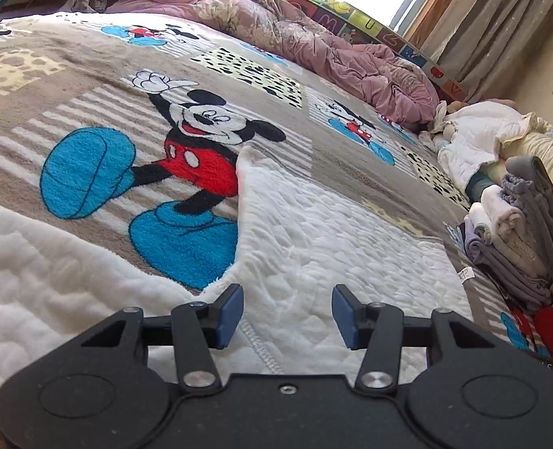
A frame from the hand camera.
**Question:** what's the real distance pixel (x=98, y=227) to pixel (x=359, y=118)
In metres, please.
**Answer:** About 0.823 metres

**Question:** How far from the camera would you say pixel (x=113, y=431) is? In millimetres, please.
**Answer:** About 41 millimetres

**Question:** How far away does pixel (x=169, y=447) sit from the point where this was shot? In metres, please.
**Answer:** About 0.041 metres

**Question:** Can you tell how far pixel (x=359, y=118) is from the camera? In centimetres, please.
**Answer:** About 83.7 centimetres

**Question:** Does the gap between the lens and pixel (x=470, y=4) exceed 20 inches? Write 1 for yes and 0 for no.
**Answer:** 1

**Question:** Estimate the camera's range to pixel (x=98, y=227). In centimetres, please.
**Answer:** About 17.1 centimetres

